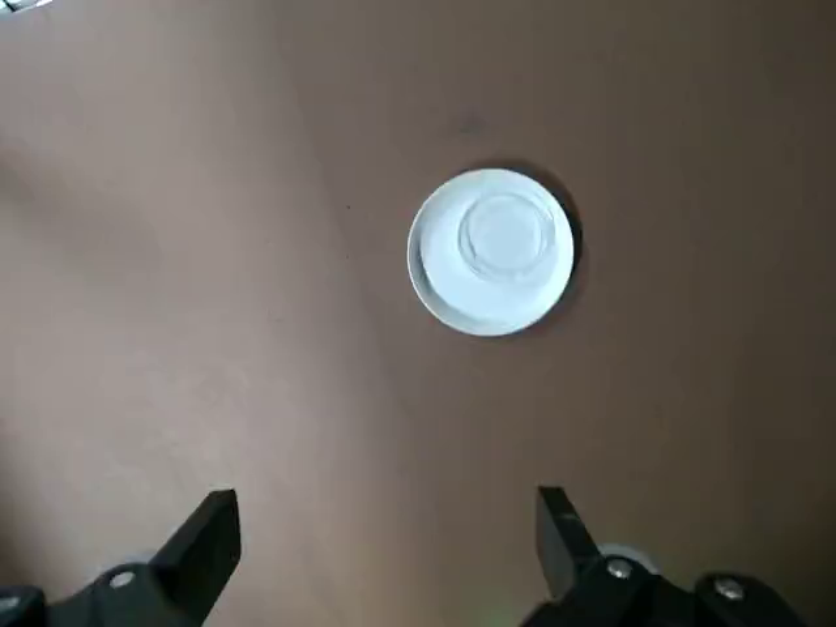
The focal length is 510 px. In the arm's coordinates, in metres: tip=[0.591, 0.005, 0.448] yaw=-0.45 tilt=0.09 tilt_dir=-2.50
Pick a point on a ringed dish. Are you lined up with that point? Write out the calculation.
Ringed dish: at (491, 251)
Going straight down, the gripper lands at: (429, 288)
Gap right in the image ≈ 0.070 m
Gap up in the image ≈ 0.043 m
Image right, in the arm's axes = (cos(yaw), sin(yaw)) = (cos(-0.45), sin(-0.45)) = (0.900, -0.435)
Image up, in the arm's axes = (-sin(yaw), cos(yaw)) = (0.435, 0.900)
Move = gap right × image right + gap up × image up = 0.070 × (0.900, -0.435) + 0.043 × (0.435, 0.900) = (0.082, 0.008) m
Target = tip + move = (0.591, 0.005) + (0.082, 0.008) = (0.673, 0.013) m
Distance to move = √(0.082² + 0.008²) = 0.082 m
Lined up (within 0.02 m)? 0.082 ≥ 0.02, so no
